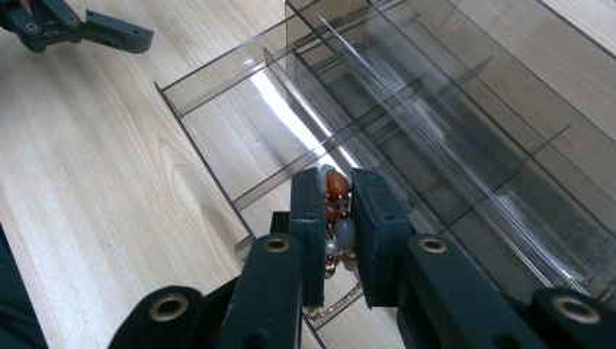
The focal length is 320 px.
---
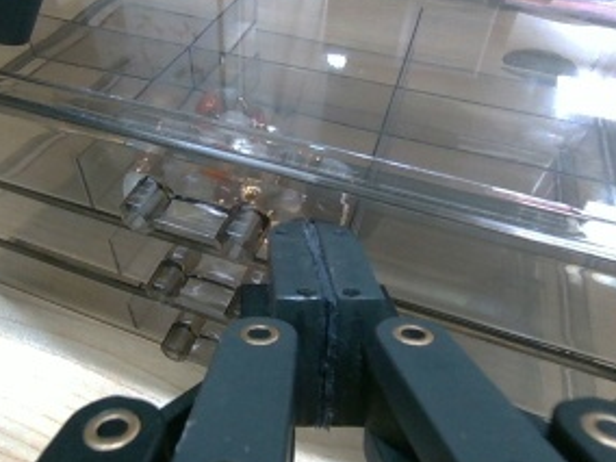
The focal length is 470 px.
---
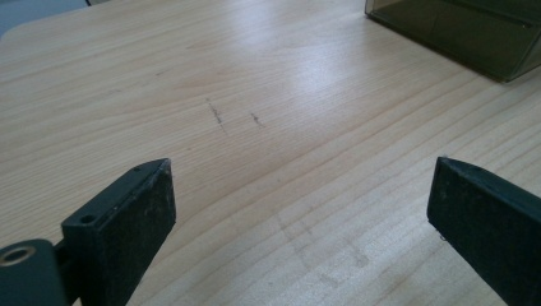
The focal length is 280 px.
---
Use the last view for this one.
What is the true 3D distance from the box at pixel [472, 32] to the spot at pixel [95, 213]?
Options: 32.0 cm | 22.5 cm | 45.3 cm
22.5 cm
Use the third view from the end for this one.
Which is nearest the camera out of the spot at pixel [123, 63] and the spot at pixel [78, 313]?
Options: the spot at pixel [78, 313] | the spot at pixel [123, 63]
the spot at pixel [78, 313]
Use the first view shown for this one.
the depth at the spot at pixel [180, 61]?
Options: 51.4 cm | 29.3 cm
29.3 cm
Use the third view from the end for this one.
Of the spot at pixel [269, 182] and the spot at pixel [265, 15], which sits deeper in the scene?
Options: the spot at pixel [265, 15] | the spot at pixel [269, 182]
the spot at pixel [265, 15]
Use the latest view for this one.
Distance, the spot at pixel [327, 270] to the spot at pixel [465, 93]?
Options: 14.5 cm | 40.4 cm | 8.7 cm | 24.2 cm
14.5 cm
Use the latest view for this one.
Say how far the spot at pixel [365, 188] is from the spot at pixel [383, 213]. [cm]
1.5 cm
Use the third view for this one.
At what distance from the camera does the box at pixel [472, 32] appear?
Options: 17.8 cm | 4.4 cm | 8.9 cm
17.8 cm
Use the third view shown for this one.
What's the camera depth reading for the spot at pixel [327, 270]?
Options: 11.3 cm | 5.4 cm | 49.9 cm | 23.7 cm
11.3 cm
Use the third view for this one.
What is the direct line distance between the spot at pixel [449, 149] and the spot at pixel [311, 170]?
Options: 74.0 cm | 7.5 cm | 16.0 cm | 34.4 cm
7.5 cm
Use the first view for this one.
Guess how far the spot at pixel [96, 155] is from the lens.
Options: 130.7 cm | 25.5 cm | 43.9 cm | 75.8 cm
25.5 cm
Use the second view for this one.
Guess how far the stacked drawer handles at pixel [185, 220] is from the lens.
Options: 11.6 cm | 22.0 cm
11.6 cm
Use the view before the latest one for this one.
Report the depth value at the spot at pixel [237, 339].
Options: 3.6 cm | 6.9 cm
6.9 cm
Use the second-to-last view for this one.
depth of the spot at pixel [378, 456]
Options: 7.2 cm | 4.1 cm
7.2 cm
